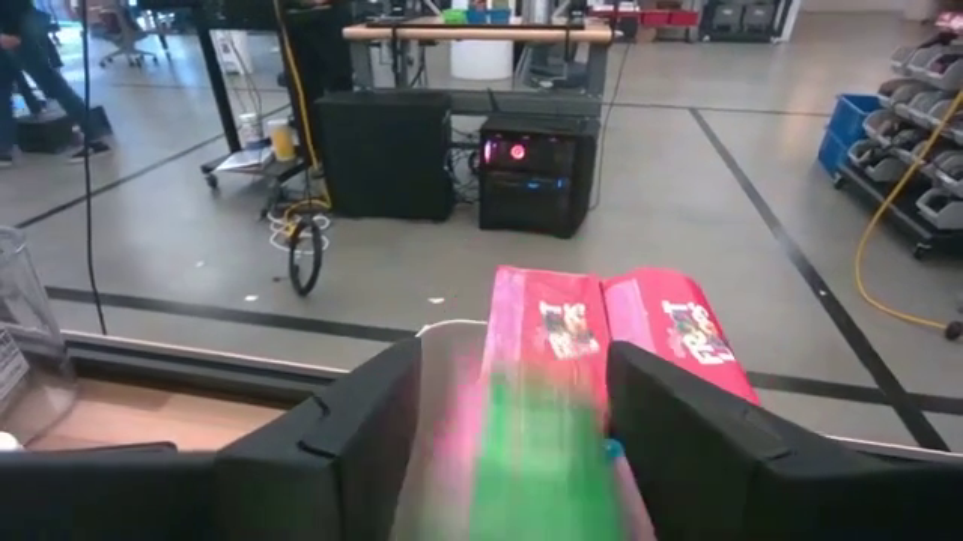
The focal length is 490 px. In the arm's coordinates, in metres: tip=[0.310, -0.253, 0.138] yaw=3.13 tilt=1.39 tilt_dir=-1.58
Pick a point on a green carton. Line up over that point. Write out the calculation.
Green carton: pixel (530, 453)
Going straight down, the gripper lands at: (522, 448)
Offset right in the picture ≈ 0.002 m
Offset up in the picture ≈ -0.001 m
Picture right, in the arm's axes = (cos(yaw), sin(yaw)) = (cos(3.13), sin(3.13)) = (-1.000, 0.012)
Picture up, in the arm's axes = (-sin(yaw), cos(yaw)) = (-0.012, -1.000)
Move = offset right × picture right + offset up × picture up = 0.002 × (-1.000, 0.012) + (-0.001) × (-0.012, -1.000) = (-0.002, 0.001) m
Goal = tip + move = (0.310, -0.253) + (-0.002, 0.001) = (0.308, -0.252) m
Distance to move = √((-0.002)² + 0.001²) = 0.002 m
Lined up before moving (within 0.02 m)? 0.002 < 0.02, so yes
